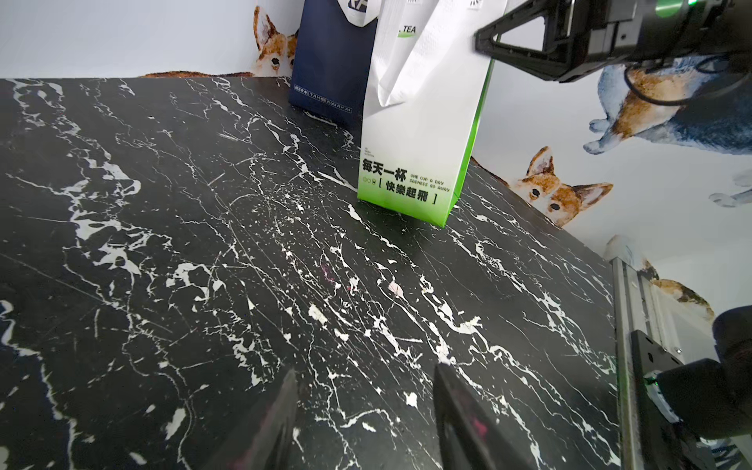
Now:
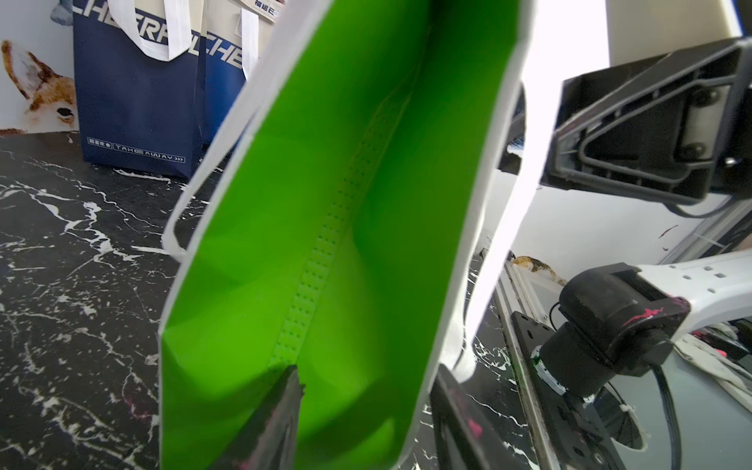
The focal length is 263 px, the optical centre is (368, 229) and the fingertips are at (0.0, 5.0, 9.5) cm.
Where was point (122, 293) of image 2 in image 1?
[315, 202]
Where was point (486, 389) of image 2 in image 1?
[581, 379]
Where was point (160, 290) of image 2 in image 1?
[335, 207]
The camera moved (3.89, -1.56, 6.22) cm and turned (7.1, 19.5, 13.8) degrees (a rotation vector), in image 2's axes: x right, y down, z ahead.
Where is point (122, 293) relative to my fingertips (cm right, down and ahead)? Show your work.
Same point in image 1: (315, 202)
Lens distortion: small
Without the rotation = (315, 202) rotated by (-7.1, -19.5, -13.8) degrees = (210, 260)
Shift in x = 210 − 122 = 88 px
Pixels from centre = 210 − 368 = -158 px
Depth = (focal length × move right − pixels from centre × move ahead) / shift = (263 × 3.89 − (-158) × 6.22) / 88 = (1023.07 − (-982.76)) / 88 = 2005.83 / 88 = 22.8 cm
Right of the camera ≈ -21.4 cm
Down from the camera ≈ 5.2 cm
From the fingertips = (right, down, depth) − fingertips = (-21.4, 5.2, 22.8) − (0.0, 5.0, 9.5) = (-21.4, 0.2, 13.3) cm
Would closing now pinch that exact spot? no
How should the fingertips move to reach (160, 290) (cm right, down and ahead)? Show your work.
Same point in image 1: (335, 207)
Lens distortion: small
Without the rotation = (335, 207) rotated by (-7.1, -19.5, -13.8) degrees = (236, 260)
Shift in x = 236 − 160 = 76 px
Pixels from centre = 236 − 368 = -132 px
Depth = (focal length × move right − pixels from centre × move ahead) / shift = (263 × 3.89 − (-132) × 6.22) / 76 = (1023.07 − (-821.04)) / 76 = 1844.11 / 76 = 24.3 cm
Right of the camera ≈ -19.2 cm
Down from the camera ≈ 5.3 cm
From the fingertips = (right, down, depth) − fingertips = (-19.2, 5.3, 24.3) − (0.0, 5.0, 9.5) = (-19.2, 0.3, 14.8) cm
Would closing now pinch that exact spot? no
